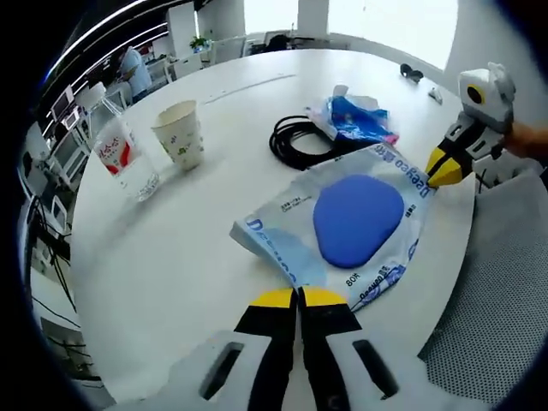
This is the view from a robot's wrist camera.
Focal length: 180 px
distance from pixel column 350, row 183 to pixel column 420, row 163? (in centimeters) About 17.4 cm.
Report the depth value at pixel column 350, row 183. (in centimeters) Estimated at 18.1 cm.
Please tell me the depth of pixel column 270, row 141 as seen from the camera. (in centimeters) That's 23.4 cm.
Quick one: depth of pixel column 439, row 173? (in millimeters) Maybe 156 mm.
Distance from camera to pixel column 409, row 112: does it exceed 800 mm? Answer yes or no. No
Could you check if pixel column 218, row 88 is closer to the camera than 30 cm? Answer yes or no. No
